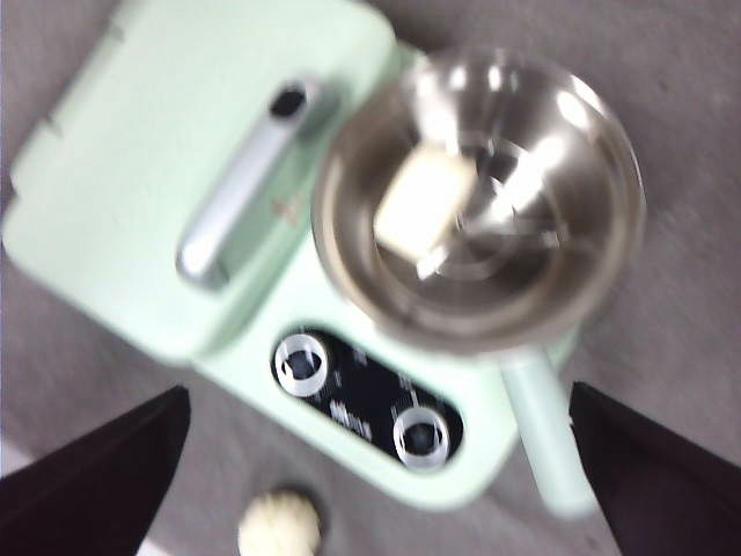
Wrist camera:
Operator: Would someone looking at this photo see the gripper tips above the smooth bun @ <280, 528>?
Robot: yes
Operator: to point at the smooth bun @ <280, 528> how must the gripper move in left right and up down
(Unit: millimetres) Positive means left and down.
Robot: (67, 215)
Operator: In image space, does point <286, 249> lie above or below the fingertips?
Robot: above
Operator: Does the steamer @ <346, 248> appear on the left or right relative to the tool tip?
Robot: left
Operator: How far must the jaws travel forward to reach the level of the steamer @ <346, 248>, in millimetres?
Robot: 142
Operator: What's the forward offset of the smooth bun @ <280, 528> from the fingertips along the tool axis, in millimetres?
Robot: 164
